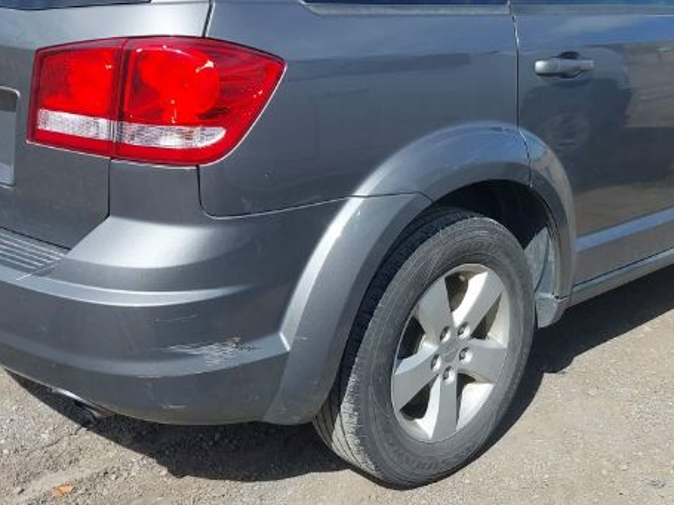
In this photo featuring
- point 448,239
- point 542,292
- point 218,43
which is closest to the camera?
point 218,43

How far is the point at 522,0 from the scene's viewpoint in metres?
3.05

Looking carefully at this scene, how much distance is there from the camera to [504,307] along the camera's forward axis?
317 centimetres

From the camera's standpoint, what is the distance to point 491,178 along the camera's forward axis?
2895 millimetres

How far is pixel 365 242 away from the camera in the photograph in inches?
102

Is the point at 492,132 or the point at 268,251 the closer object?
the point at 268,251

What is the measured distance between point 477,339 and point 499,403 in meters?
0.25

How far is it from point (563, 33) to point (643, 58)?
1.48 ft

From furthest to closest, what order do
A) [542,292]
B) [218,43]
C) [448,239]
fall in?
[542,292]
[448,239]
[218,43]

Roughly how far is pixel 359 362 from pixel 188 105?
86 centimetres

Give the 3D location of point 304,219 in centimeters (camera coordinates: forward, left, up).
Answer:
(249, 8, 8)

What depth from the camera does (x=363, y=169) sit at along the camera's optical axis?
2.57 meters

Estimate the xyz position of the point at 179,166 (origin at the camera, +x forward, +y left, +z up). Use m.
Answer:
(2.33, 0.36, 0.20)

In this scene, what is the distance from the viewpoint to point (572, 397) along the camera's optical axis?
3712mm

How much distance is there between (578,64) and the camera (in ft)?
10.3

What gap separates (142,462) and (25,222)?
3.34 feet

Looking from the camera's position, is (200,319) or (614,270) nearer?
(200,319)

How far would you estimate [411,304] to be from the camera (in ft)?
9.21

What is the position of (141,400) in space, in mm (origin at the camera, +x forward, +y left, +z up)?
(2501, 467, -352)

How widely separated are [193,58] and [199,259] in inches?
18.2

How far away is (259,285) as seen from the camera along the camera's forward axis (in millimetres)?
2460

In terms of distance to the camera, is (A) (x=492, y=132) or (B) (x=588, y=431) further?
(B) (x=588, y=431)

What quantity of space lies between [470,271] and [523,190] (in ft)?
1.06
